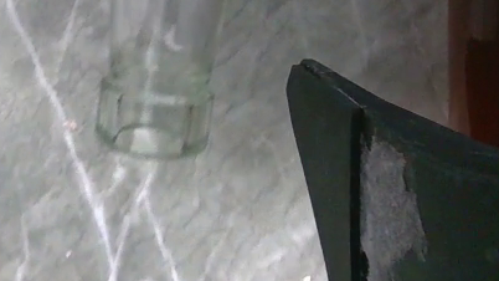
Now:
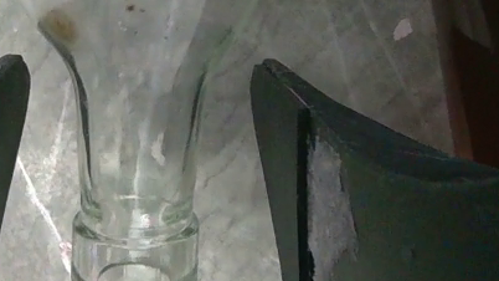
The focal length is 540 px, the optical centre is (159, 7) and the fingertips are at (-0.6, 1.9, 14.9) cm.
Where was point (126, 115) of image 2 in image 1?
[148, 3]
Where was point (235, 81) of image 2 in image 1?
out of view
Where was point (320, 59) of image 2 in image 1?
out of view
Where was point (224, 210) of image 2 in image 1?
[223, 97]
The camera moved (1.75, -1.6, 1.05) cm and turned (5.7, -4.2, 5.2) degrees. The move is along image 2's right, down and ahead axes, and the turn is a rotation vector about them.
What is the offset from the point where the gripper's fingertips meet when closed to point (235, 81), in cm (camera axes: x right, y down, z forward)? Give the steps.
Same point in image 1: out of view, so can't triangulate
Depth by eye: about 15.6 cm
Right of the camera = (x - centre x) * depth / focal length = (235 - 159) * 15.6 / 540 = 2.2 cm
Down from the camera = (y - centre y) * depth / focal length = (81 - 7) * 15.6 / 540 = 2.1 cm
From the fingertips = (right, down, depth) - fingertips = (2.2, 2.1, 15.6) - (-0.6, 1.9, 14.9) = (2.8, 0.2, 0.7) cm
Between the fingers? maybe
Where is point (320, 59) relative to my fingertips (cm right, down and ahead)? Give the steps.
Same point in image 1: out of view, so can't triangulate
Depth by eye: about 14.7 cm
Right of the camera = (x - centre x) * depth / focal length = (320 - 159) * 14.7 / 540 = 4.4 cm
Down from the camera = (y - centre y) * depth / focal length = (59 - 7) * 14.7 / 540 = 1.4 cm
From the fingertips = (right, down, depth) - fingertips = (4.4, 1.4, 14.7) - (-0.6, 1.9, 14.9) = (5.0, -0.5, -0.2) cm
Between the fingers? maybe
